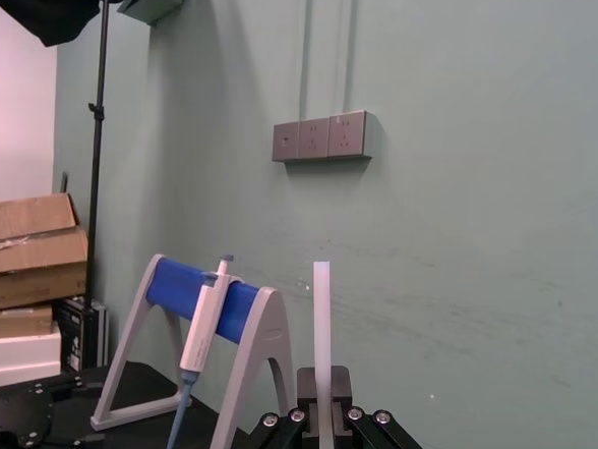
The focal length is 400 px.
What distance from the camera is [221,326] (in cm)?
49.3

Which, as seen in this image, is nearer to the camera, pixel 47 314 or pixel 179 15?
pixel 179 15

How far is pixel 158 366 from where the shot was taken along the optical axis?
4.618ft

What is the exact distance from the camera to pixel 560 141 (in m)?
0.589

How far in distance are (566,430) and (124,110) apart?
171.8 centimetres

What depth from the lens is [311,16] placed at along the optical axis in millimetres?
940

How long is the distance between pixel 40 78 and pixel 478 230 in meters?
2.572

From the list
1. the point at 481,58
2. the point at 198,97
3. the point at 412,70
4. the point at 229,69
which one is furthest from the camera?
the point at 198,97

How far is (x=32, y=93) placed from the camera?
228.4 cm

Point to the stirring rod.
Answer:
(322, 321)

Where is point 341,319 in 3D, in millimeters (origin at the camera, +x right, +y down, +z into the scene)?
(90, 201, 846)

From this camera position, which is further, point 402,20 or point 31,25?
point 31,25

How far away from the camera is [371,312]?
0.795 meters

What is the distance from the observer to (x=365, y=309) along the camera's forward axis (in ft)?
2.639

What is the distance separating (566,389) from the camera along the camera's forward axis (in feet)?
1.853

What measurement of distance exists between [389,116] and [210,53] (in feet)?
2.280

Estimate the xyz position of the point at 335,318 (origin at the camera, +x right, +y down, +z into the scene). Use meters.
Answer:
(0.078, 0.201, 0.856)

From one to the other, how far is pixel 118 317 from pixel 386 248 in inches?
50.92
